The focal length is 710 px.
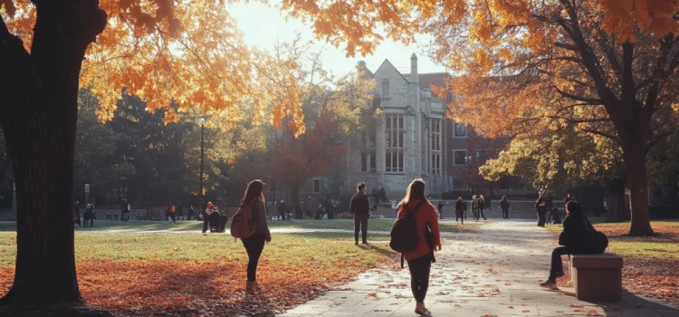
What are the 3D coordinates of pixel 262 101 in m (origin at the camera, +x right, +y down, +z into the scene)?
(-1.91, -1.40, 17.53)

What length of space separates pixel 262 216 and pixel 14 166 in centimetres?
413

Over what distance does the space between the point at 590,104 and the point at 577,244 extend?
666 inches

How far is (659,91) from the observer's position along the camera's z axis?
78.9 feet

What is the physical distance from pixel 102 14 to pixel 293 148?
4859 centimetres

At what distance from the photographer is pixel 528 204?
62.8m

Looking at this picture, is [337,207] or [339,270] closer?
[339,270]

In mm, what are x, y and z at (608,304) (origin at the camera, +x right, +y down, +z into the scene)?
(3591, 1949, 9453)

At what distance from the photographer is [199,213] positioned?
57625mm

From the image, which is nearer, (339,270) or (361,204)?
(339,270)

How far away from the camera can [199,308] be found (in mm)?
9062

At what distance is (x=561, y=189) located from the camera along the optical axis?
5000cm

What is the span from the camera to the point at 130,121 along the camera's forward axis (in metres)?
60.7

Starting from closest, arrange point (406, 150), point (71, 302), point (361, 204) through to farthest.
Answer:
point (71, 302)
point (361, 204)
point (406, 150)

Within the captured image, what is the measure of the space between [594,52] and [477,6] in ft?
47.0

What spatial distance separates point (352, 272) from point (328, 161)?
42940mm

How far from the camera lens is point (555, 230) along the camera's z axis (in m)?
31.9

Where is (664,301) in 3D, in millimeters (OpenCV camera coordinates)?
(4486, 1965, 9773)

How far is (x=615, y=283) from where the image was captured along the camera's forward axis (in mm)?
9703

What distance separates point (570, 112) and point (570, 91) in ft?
4.03

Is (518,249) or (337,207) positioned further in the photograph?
(337,207)

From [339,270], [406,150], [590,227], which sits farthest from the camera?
[406,150]

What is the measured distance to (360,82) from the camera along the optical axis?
5847 cm
